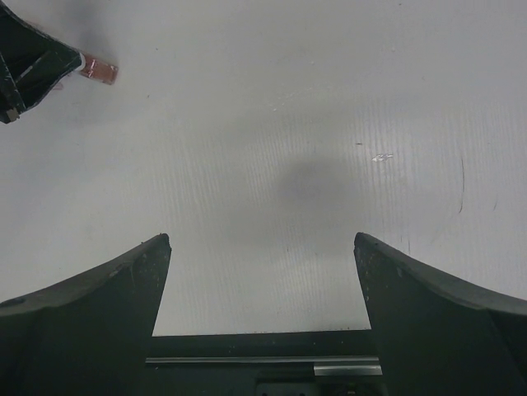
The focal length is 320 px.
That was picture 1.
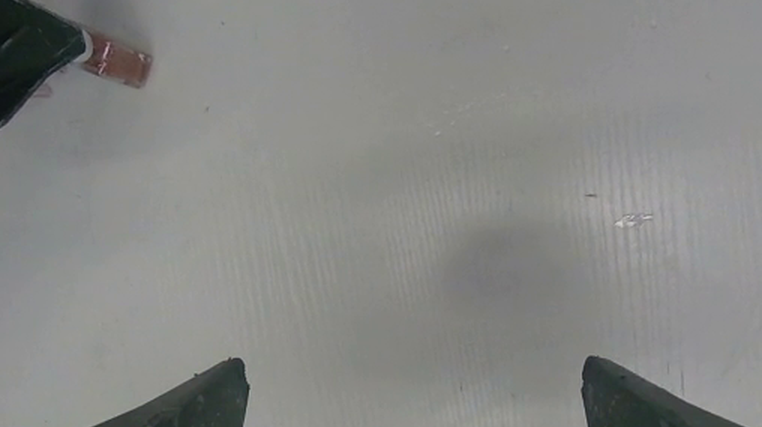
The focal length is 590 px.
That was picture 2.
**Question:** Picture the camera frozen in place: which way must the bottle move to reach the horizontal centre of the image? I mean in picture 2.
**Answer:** Right.

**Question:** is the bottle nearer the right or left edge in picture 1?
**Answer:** Left.

